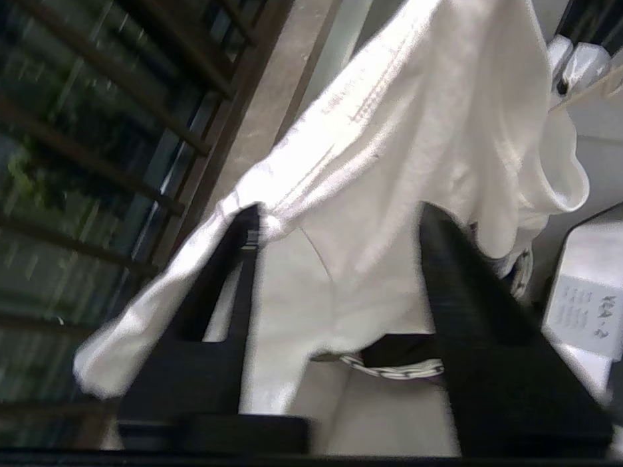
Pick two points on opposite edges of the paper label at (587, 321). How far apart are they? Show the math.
Real size ≈ 9.5 cm
Edge pixels: (580, 347), (598, 284)
Apparent size = √((598 - 580)² + (347 - 284)²) = 66 px
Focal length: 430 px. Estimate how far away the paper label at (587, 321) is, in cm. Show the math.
Depth = focal length × real size / apparent size = 430 × 9.5 / 66 = 61.9 cm
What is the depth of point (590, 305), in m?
0.613
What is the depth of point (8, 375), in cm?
62.6
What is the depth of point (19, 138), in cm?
56.0
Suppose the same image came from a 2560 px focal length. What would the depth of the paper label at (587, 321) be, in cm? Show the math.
Depth = focal length × real size / apparent size = 2560 × 9.5 / 66 = 368.5 cm
